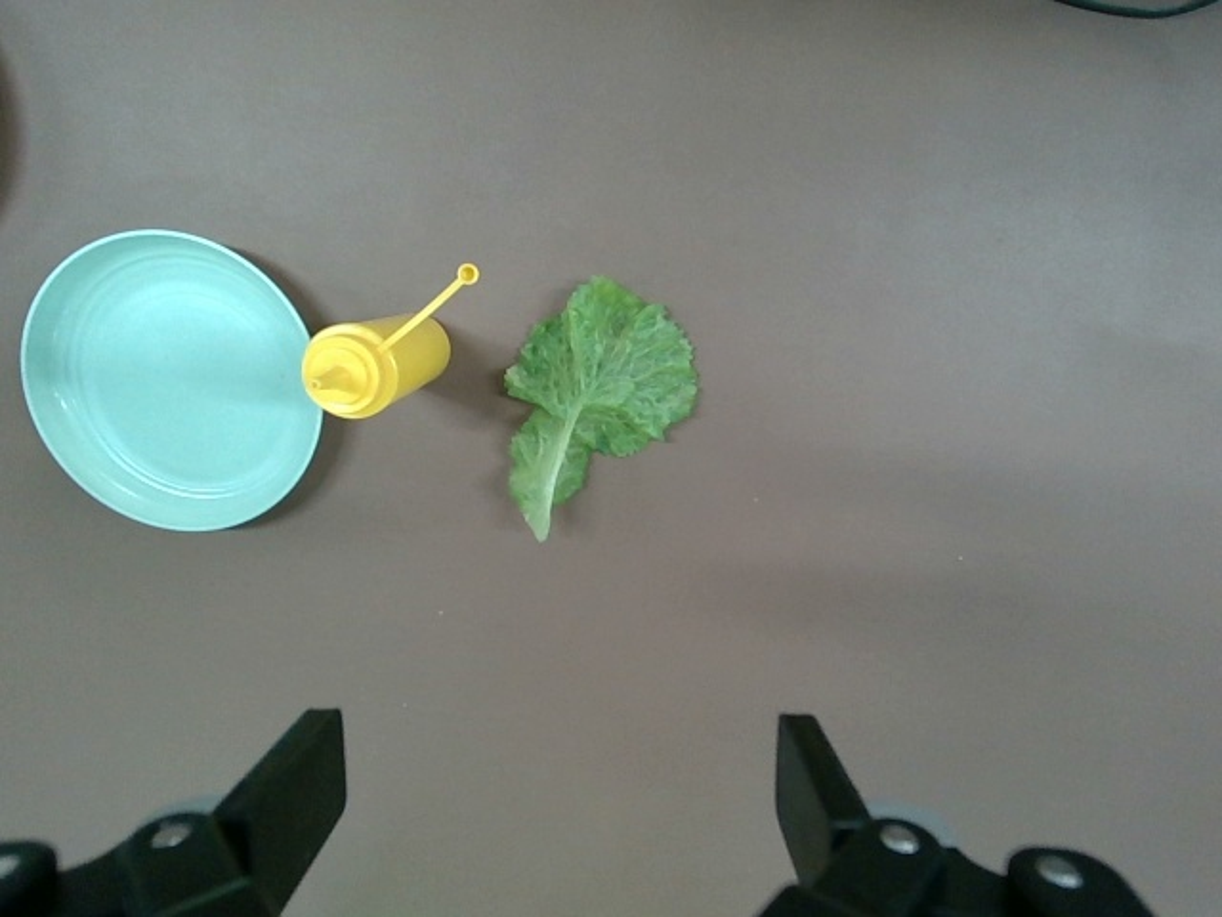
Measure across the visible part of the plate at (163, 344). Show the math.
Real size ≈ 19.8 cm
Opposite edges: (146, 231), (191, 530)
Size in pixels = √((191 − 146)² + (530 − 231)²) = 302 px
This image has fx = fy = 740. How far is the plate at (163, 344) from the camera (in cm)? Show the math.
Depth = focal length × real size ÷ size in pixels = 740 × 19.8 ÷ 302 = 48.5 cm
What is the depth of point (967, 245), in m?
0.48
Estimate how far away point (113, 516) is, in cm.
53.2
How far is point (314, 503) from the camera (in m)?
0.53
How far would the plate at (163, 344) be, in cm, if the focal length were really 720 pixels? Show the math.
Depth = focal length × real size ÷ size in pixels = 720 × 19.8 ÷ 302 = 47.2 cm
